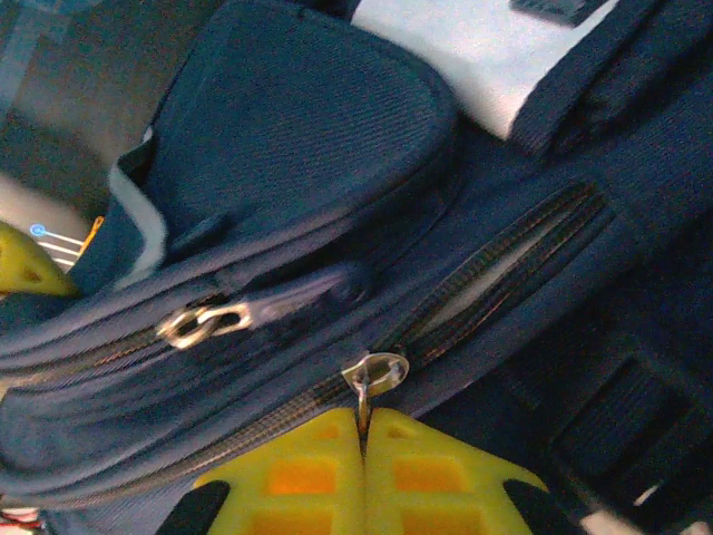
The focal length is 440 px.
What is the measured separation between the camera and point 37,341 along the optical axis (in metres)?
0.098

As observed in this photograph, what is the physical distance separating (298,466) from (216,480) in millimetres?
13

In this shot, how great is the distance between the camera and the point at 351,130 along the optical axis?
0.129 m

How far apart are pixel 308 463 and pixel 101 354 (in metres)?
0.062

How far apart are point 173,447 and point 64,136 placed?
66.1cm

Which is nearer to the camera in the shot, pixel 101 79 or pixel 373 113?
pixel 373 113

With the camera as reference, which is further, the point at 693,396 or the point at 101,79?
the point at 101,79

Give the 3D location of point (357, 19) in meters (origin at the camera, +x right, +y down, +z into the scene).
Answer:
(0.000, -0.099, 0.170)

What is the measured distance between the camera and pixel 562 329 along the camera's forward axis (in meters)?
0.098

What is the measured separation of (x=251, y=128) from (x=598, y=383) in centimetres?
14.0

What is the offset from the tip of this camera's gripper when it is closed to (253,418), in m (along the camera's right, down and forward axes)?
(-0.025, -0.002, 0.004)

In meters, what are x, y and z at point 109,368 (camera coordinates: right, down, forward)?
(-0.060, 0.023, 0.105)

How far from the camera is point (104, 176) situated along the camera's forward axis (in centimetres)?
64.5

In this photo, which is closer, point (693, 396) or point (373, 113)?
point (693, 396)

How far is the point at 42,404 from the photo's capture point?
0.114 meters

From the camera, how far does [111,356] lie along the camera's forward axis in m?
0.103

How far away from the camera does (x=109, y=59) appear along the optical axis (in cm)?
58.7

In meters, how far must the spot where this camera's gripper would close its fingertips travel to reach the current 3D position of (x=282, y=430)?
0.018

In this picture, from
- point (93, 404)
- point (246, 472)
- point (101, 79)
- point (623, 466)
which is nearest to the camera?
point (246, 472)

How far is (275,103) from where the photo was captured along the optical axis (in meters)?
0.162

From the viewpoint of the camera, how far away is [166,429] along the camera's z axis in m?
0.101

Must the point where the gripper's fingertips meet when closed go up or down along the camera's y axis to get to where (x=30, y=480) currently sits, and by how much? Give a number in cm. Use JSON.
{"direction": "down", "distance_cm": 2.1}

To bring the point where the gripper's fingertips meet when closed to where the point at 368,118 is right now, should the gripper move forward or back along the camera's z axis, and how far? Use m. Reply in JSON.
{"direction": "forward", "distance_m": 0.033}

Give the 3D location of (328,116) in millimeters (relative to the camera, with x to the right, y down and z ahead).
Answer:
(-10, -50, 139)

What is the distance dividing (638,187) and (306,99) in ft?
0.350

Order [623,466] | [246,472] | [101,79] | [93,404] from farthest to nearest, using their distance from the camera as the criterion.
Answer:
[101,79] > [93,404] > [623,466] > [246,472]

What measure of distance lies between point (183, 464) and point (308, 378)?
3.7 cm
